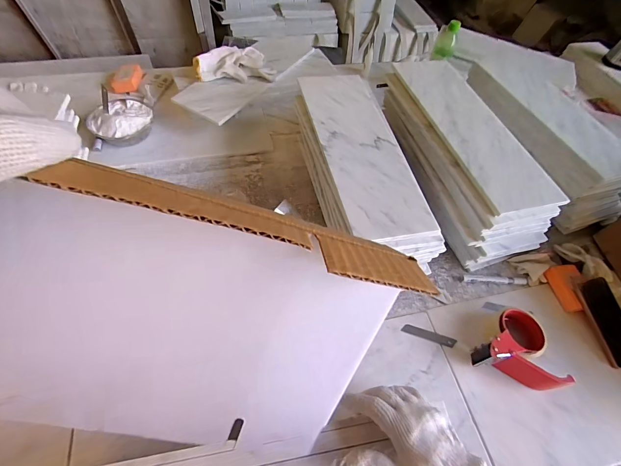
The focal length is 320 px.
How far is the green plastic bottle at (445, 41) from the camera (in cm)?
88.7
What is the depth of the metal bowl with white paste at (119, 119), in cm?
77.8
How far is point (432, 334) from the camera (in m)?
0.585
